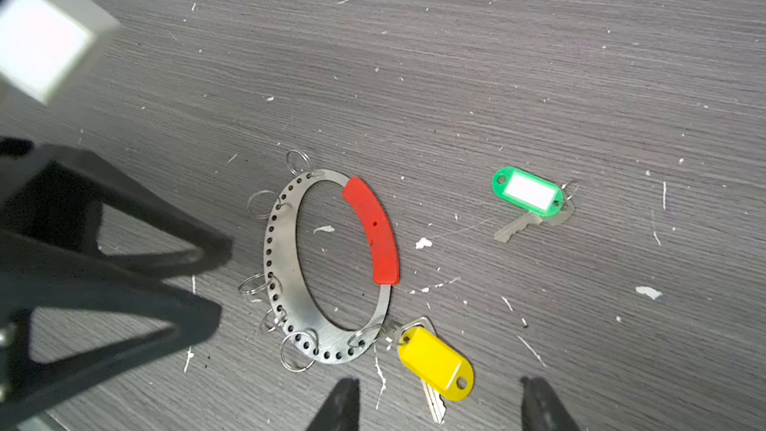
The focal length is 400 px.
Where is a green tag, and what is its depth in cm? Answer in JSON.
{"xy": [518, 188], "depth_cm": 26.6}
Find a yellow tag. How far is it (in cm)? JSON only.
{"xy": [430, 359], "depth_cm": 23.5}
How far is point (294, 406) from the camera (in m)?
0.24
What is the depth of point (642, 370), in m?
0.21
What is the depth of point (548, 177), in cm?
26.8
